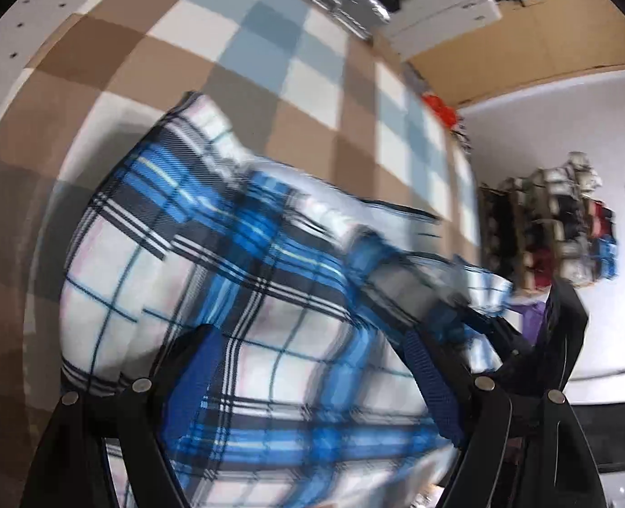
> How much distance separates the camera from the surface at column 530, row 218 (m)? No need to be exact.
1.2
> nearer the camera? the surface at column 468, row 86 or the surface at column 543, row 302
surface at column 543, row 302
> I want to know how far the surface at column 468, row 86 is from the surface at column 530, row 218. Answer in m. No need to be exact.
1.1
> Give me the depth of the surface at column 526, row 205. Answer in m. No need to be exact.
1.3
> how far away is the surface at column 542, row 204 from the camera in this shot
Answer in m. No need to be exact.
1.2
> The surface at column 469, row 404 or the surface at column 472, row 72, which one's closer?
surface at column 469, row 404
